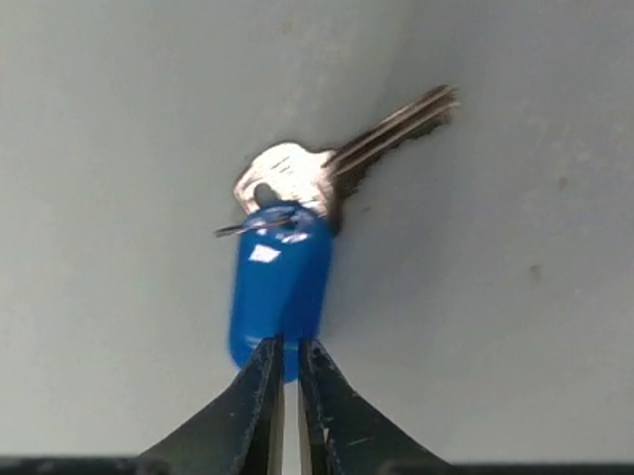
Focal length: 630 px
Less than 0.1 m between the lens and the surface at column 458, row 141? No
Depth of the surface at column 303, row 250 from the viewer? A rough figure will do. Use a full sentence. The surface at column 303, row 250 lies at roughly 0.14 m from the camera.
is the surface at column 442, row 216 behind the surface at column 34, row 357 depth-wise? No
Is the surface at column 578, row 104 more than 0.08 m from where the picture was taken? Yes
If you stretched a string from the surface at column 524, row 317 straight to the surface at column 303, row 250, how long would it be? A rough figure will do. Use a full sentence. The direct distance between the surface at column 524, row 317 and the surface at column 303, row 250 works out to 0.05 m.
